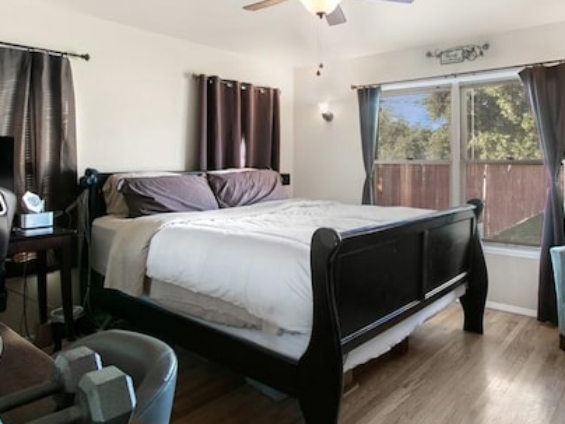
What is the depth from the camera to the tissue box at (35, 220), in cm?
277.1
